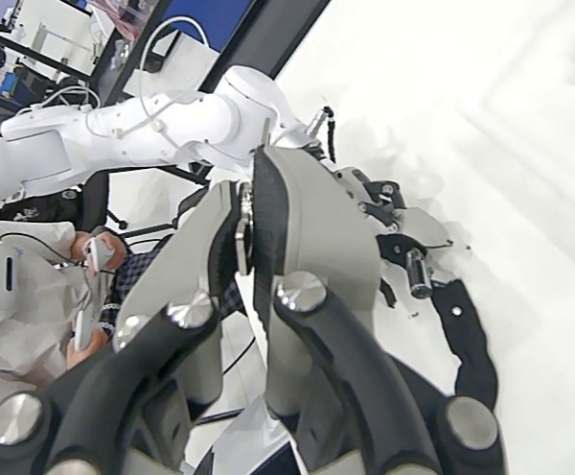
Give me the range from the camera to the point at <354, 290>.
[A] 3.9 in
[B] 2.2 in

A

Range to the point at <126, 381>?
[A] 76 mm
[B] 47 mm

A

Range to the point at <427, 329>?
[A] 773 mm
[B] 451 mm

B

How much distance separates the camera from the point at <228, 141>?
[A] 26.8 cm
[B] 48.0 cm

B

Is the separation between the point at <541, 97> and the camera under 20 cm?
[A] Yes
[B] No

B

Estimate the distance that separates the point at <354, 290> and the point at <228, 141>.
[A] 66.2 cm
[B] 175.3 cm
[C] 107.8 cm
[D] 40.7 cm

D

